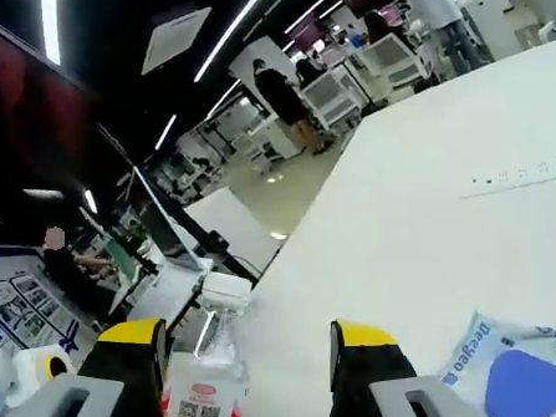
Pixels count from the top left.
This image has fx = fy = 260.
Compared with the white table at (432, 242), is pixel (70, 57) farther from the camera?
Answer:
Yes
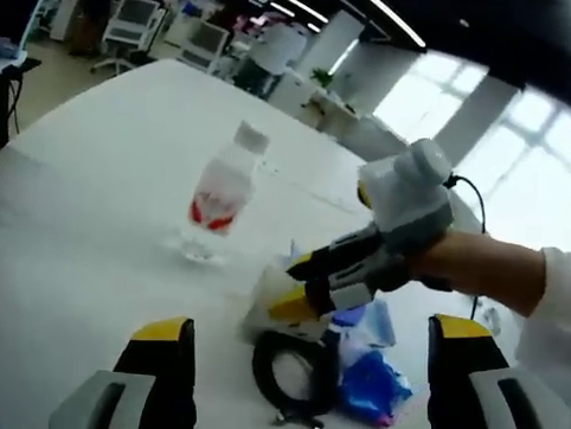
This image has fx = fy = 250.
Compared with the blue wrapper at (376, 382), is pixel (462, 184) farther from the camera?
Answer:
Yes
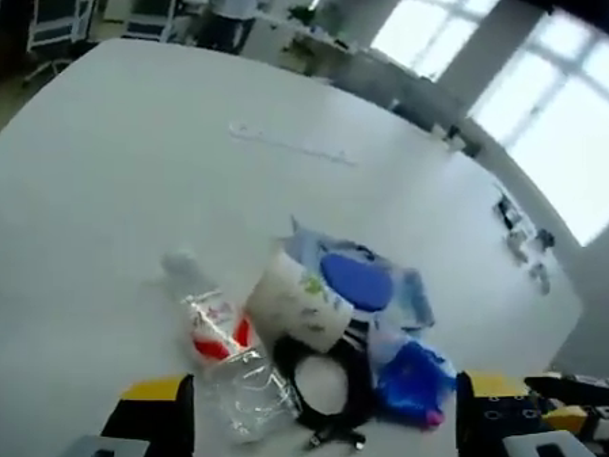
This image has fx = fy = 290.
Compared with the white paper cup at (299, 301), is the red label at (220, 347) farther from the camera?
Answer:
No
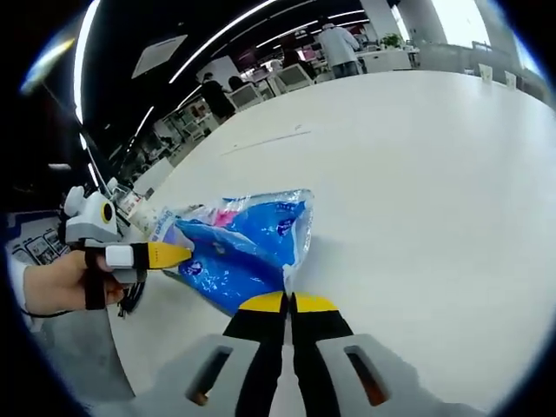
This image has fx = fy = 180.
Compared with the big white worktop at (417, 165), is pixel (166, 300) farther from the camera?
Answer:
Yes
